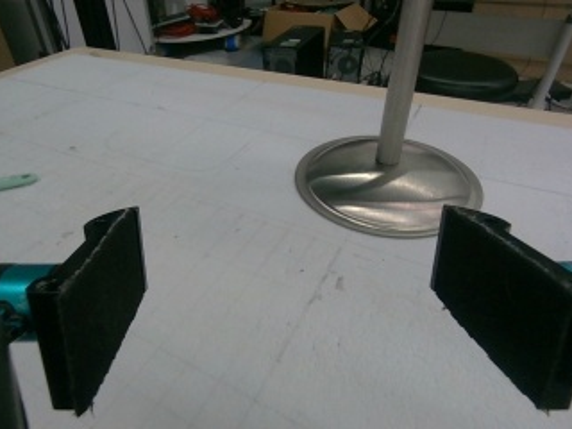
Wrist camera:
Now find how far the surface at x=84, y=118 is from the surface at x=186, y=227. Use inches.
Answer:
10.1 inches.
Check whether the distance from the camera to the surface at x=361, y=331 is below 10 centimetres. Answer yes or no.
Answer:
No.
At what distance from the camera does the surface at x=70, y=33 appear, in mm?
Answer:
1311 millimetres.
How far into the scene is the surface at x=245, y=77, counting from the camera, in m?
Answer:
0.538 metres.
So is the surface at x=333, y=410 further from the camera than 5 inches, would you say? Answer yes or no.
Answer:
Yes.
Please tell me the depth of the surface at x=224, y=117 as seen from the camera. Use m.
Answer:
0.436 metres.
